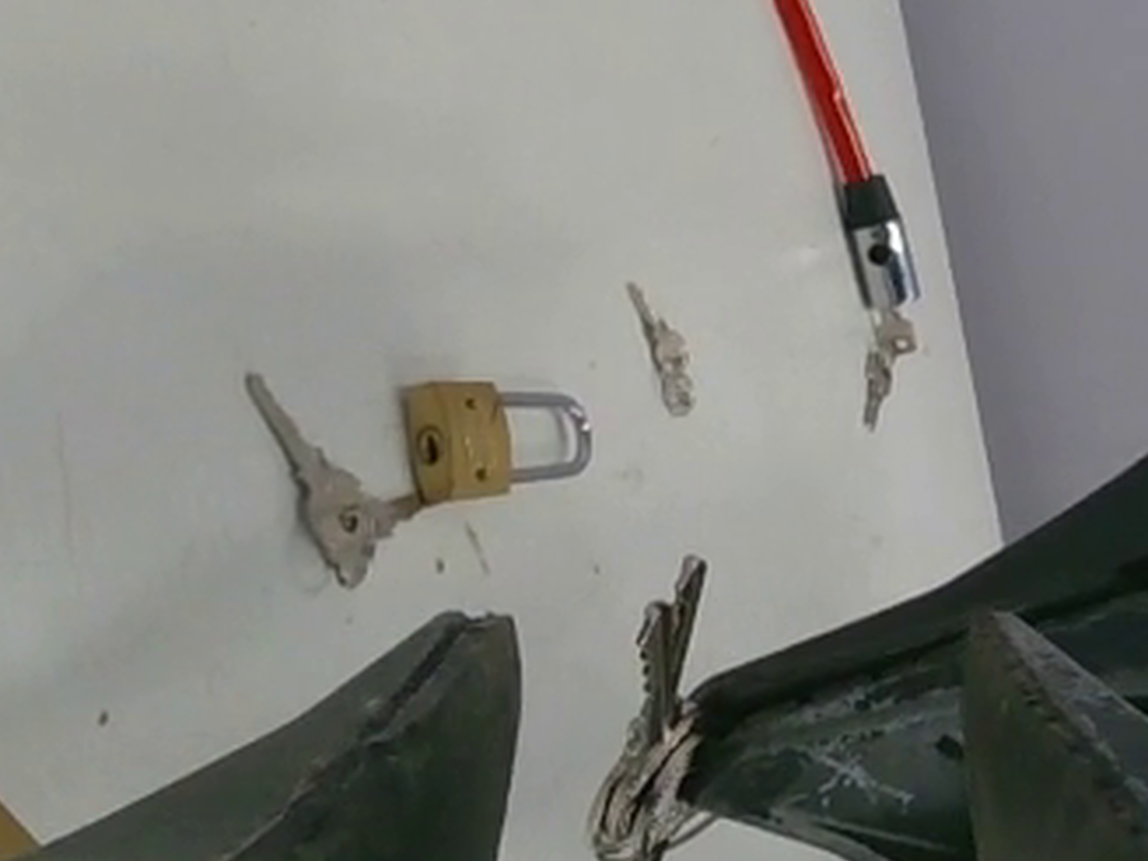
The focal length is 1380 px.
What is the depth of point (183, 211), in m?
0.284
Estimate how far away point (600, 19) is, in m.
0.457
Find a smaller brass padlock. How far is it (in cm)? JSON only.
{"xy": [456, 418], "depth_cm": 33.9}
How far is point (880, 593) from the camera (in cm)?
61.5
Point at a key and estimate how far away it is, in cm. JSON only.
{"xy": [337, 512], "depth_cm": 31.0}
